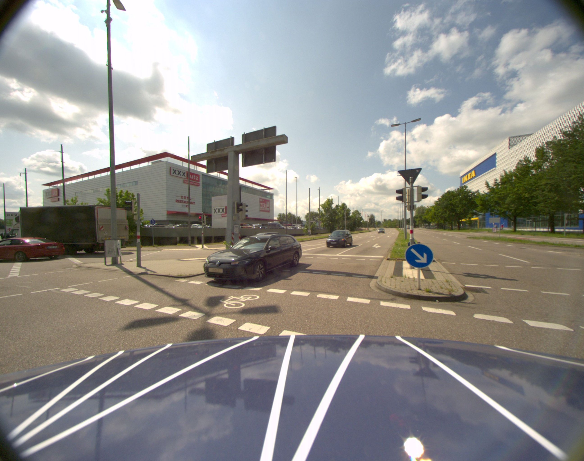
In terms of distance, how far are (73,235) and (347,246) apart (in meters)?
21.5

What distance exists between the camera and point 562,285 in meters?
6.78

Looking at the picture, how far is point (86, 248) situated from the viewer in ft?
52.8

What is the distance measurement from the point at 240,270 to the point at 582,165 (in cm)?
4343

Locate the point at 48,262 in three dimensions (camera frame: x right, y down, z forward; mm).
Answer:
(-14918, 1830, 12481)

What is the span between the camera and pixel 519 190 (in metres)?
38.3

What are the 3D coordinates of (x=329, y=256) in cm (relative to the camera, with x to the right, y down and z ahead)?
(274, 176, 1532)

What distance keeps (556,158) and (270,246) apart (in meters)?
49.0

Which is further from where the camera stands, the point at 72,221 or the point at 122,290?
the point at 72,221

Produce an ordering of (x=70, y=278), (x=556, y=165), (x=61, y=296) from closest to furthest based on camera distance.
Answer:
(x=61, y=296) → (x=70, y=278) → (x=556, y=165)

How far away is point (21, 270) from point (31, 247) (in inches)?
130

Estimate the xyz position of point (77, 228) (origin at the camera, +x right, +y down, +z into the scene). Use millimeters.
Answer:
(-15974, -334, 15215)

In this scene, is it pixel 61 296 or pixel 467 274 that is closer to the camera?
pixel 61 296

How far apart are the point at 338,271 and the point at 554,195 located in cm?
4039

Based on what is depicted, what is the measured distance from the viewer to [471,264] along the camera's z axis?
35.9 ft

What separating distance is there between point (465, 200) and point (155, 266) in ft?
279

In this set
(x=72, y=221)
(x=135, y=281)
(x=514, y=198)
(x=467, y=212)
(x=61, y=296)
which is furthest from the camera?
(x=467, y=212)

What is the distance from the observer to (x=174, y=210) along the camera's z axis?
252ft

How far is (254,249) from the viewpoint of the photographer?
852cm

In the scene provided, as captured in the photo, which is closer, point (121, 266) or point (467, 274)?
point (467, 274)

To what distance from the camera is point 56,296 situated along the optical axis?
19.2 ft

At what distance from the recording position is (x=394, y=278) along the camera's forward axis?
26.6ft

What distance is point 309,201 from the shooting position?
1655 inches
